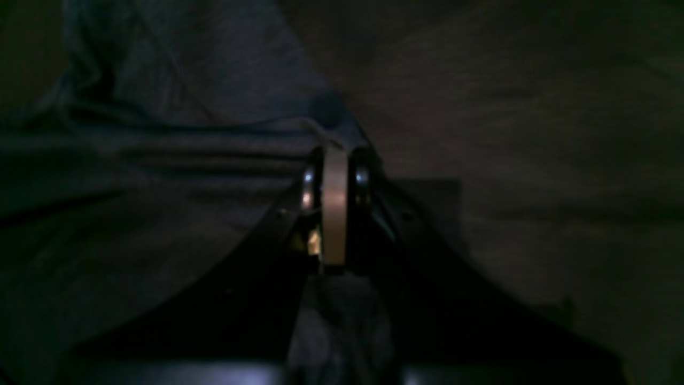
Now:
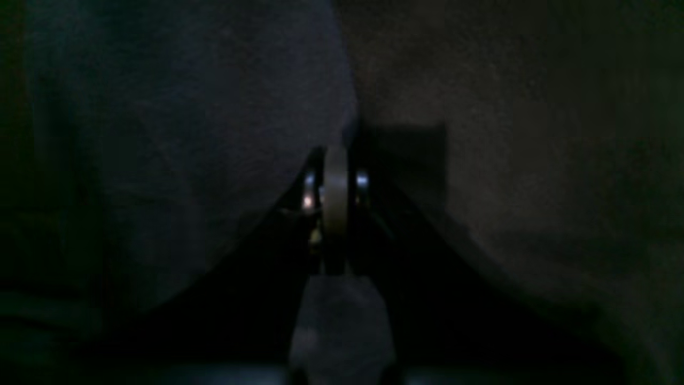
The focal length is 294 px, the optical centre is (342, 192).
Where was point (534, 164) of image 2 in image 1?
[405, 170]
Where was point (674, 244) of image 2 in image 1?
[521, 222]
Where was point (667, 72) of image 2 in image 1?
[482, 99]
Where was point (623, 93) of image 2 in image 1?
[455, 115]
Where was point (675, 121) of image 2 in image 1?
[497, 131]
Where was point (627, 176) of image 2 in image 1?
[472, 173]
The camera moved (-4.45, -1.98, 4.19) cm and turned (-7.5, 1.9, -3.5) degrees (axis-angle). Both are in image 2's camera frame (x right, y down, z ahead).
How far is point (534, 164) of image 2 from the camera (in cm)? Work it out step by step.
Match in image 1: (405, 170)
Lens distortion: small
With the camera's turn undone = (405, 170) rotated by (7.5, -1.9, 3.5) degrees = (398, 135)
Parallax in x = 398 - 534 = -136 px
Pixels from centre = 398 - 342 = 56 px
Depth = (focal length · move right - pixels from centre · move ahead) / parallax = (294 · (-4.45) - 56 · 4.19) / (-136) = (-1308.3 - 234.64) / (-136) = -1542.94 / (-136) = 11.3 cm
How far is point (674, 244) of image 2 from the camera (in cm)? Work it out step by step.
Match in image 1: (521, 222)
Lens distortion: too large to triangulate
Estimated depth ≈ 11.4 cm
